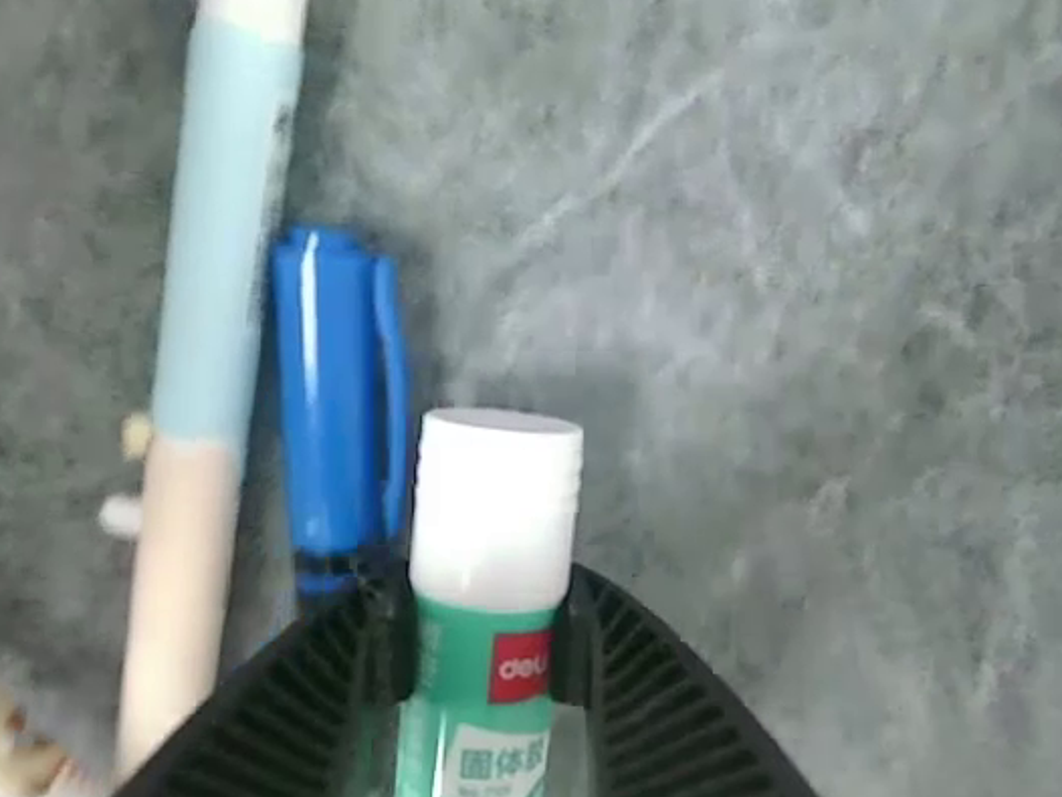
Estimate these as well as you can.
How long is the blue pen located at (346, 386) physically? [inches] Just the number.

1.7

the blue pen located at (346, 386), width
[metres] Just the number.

0.016

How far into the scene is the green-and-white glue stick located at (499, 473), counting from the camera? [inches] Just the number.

4.4

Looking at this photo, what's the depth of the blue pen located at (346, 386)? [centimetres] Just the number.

11.5

